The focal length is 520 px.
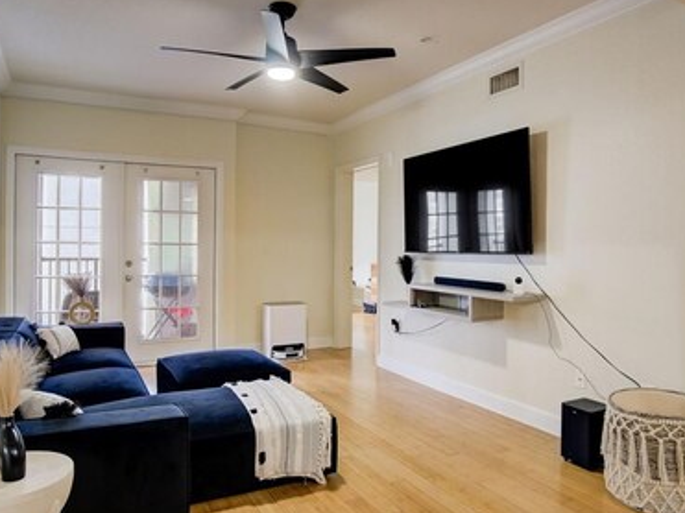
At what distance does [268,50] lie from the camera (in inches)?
125

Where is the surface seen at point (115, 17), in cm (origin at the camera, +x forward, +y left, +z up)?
(336, 144, 153)

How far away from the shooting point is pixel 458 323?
4.28 metres

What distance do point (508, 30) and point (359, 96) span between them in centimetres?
190

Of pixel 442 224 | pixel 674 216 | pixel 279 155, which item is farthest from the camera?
pixel 279 155

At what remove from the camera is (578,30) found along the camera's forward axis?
3.21 metres

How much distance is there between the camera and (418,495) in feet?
8.52

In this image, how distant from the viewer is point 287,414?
2744 millimetres

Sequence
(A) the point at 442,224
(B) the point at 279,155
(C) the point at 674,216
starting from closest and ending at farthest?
(C) the point at 674,216 < (A) the point at 442,224 < (B) the point at 279,155

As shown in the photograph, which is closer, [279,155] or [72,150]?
[72,150]

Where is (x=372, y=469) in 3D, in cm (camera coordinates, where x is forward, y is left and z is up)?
(291, -17, -118)

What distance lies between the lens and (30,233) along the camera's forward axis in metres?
4.95

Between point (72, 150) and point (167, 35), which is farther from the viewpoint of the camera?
point (72, 150)

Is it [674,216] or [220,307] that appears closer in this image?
[674,216]

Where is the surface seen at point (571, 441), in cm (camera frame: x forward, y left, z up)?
(293, -129, -104)

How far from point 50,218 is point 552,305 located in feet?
14.8

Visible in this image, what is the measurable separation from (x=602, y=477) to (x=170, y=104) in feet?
16.1

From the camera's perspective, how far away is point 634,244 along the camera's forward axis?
2.93 m

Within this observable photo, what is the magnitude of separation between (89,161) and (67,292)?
4.20 feet

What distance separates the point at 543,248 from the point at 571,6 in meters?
1.49

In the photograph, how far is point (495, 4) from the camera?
3043mm

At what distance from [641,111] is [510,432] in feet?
7.00

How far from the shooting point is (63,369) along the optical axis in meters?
3.47
